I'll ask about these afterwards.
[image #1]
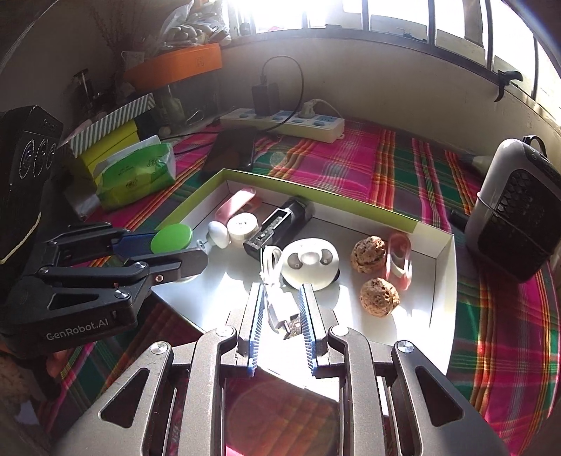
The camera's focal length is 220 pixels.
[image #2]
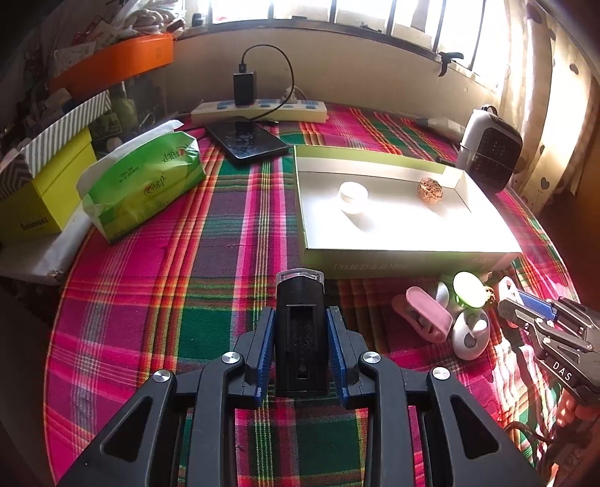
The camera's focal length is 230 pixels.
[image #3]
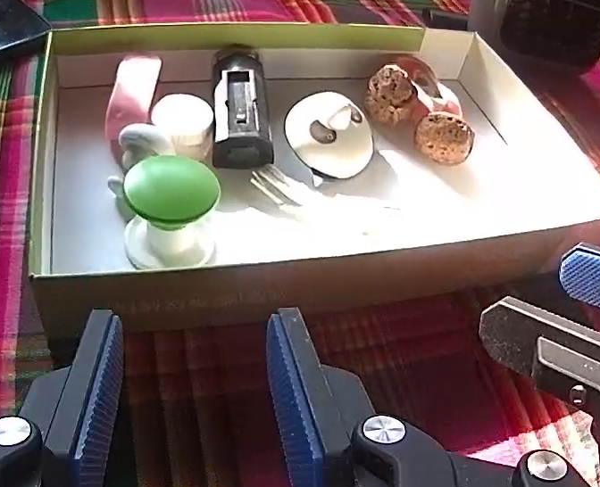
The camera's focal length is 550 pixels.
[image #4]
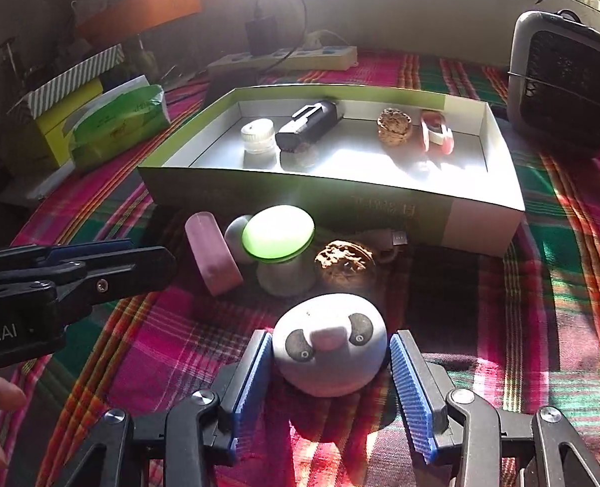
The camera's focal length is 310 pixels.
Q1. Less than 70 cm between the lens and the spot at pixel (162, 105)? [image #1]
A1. Yep.

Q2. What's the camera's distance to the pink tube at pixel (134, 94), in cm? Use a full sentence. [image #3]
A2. The pink tube at pixel (134, 94) lies at roughly 22.2 cm from the camera.

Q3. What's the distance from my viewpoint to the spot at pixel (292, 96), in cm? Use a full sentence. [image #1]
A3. The spot at pixel (292, 96) is at a depth of 44.3 cm.

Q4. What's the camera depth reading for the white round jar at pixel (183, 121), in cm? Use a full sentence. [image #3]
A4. The distance from the camera to the white round jar at pixel (183, 121) is 22.2 cm.

